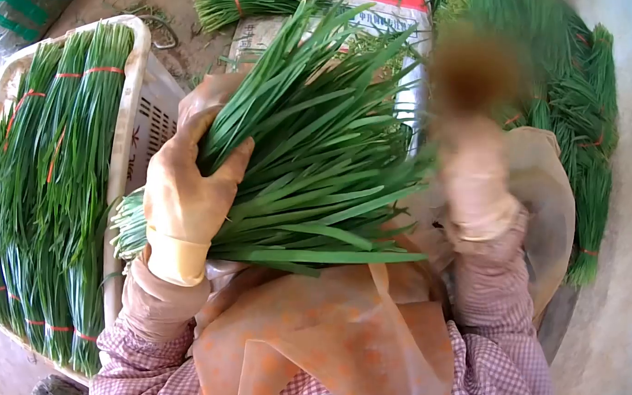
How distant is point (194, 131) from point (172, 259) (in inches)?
4.14

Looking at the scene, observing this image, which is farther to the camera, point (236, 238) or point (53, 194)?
point (53, 194)

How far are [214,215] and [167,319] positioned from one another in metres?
0.10

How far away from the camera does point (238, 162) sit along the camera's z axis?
0.740 ft

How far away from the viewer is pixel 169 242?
0.20m

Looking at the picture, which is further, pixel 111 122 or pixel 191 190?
pixel 111 122

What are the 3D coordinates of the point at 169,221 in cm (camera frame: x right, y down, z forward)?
(-11.2, 1.9, 19.6)

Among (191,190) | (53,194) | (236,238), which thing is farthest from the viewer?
(53,194)

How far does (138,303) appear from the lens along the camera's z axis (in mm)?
193

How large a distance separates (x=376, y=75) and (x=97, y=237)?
0.71m

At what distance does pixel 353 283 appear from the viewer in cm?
28.2

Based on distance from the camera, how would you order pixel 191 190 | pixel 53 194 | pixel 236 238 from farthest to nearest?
pixel 53 194 → pixel 236 238 → pixel 191 190

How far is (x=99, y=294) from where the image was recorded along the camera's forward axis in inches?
12.23

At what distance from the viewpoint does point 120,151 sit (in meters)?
0.32

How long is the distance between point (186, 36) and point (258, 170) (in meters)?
0.71

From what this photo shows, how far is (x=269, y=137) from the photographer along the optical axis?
0.827 ft

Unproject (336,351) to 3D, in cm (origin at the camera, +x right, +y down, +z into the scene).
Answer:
(2.0, 11.7, 19.4)

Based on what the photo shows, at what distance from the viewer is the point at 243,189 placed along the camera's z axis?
24.9cm

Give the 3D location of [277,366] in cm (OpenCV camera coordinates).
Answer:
(-2.3, 12.2, 17.7)

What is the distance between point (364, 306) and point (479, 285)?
0.13 metres

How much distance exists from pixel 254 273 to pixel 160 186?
0.17 m

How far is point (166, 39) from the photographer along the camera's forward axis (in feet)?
2.22
